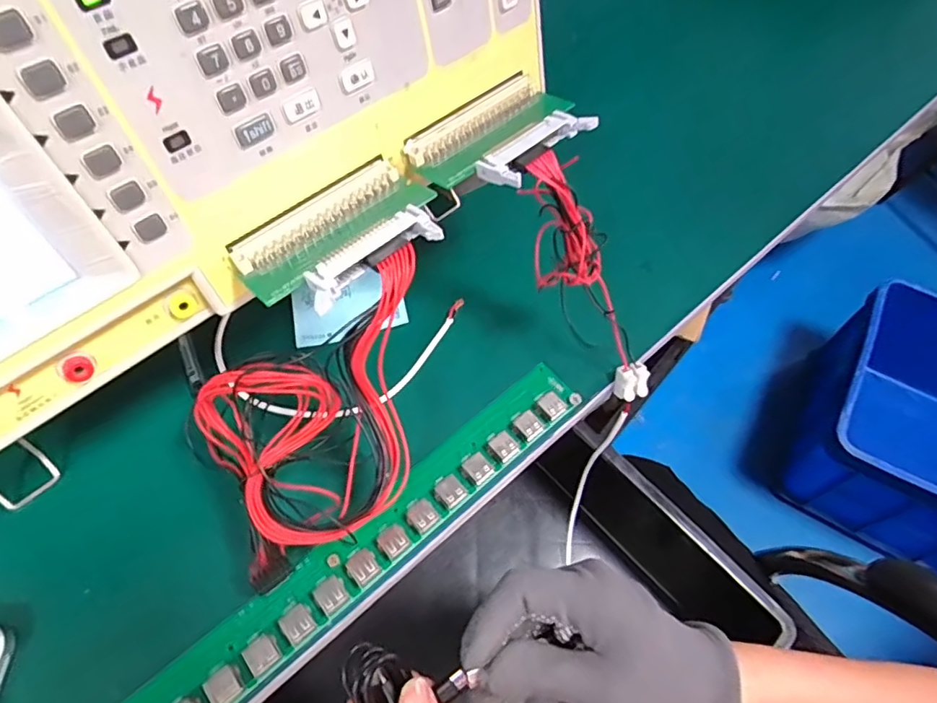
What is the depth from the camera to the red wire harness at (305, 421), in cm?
25.9
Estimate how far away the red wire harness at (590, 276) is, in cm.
32.2
